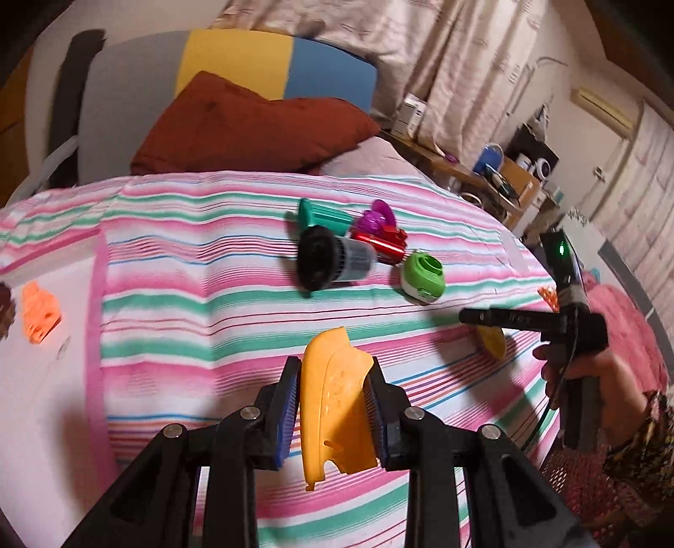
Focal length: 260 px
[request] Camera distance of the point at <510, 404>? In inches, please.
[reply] 8.4 in
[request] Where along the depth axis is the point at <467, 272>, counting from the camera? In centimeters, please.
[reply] 38.4 cm
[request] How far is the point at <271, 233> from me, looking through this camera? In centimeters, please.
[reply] 28.2 cm
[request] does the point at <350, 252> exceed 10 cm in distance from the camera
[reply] Yes
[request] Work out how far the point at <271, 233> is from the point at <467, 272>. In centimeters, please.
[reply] 31.1 cm
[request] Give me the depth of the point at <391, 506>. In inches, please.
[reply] 4.9 in
